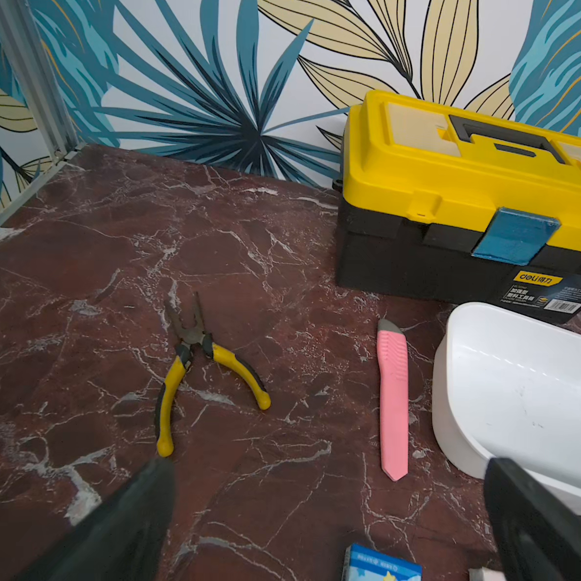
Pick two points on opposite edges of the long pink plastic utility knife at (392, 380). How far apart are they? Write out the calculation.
Physical size ≈ 15.3 cm
Edges: (391, 322), (396, 480)
Apparent size = √((396 − 391)² + (480 − 322)²) = 158 px
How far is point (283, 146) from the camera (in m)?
0.550
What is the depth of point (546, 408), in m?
0.365
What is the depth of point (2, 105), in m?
0.446
